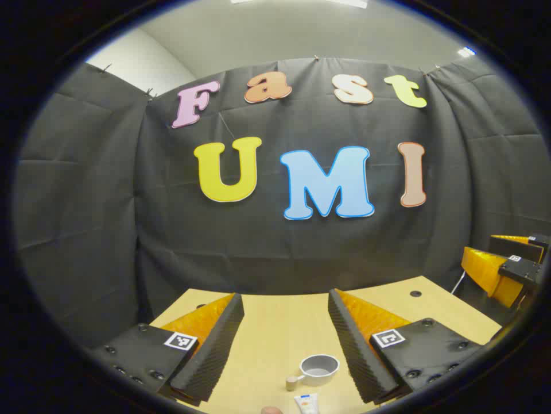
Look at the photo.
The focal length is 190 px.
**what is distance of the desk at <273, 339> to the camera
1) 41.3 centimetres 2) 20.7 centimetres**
1

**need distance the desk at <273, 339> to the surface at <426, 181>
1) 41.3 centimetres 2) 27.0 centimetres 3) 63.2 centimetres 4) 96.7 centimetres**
4

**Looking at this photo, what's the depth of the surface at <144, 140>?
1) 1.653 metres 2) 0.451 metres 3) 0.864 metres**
3

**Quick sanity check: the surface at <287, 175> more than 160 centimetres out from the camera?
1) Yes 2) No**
2

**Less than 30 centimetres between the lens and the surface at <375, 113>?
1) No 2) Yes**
1

